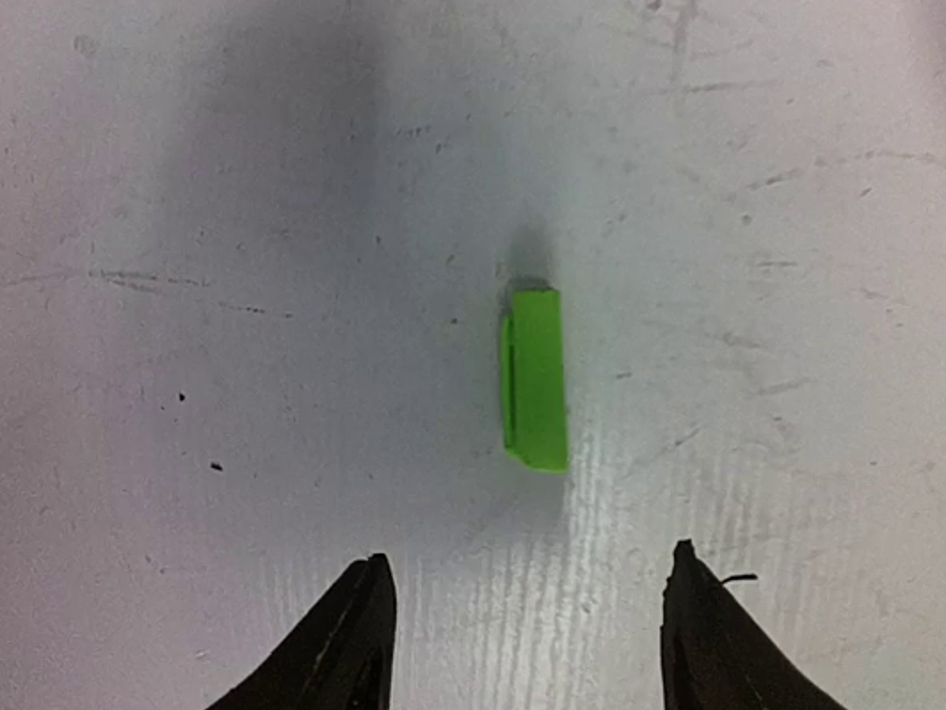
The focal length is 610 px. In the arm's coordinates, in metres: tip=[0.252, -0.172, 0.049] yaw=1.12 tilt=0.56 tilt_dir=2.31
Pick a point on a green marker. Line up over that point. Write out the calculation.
Green marker: at (536, 433)
Where the gripper would land: (491, 505)
Gap right in the picture ≈ 0.009 m
Gap up in the picture ≈ 0.020 m
Picture right, in the arm's axes = (cos(yaw), sin(yaw)) = (cos(1.12), sin(1.12)) = (0.436, 0.900)
Picture up, in the arm's axes = (-sin(yaw), cos(yaw)) = (-0.900, 0.436)
Move = gap right × picture right + gap up × picture up = 0.009 × (0.436, 0.900) + 0.020 × (-0.900, 0.436) = (-0.014, 0.017) m
Goal = tip + move = (0.252, -0.172) + (-0.014, 0.017) = (0.238, -0.155) m
Distance to move = √((-0.014)² + 0.017²) = 0.022 m
Lined up before moving (within 0.02 m)? 0.022 ≥ 0.02, so no
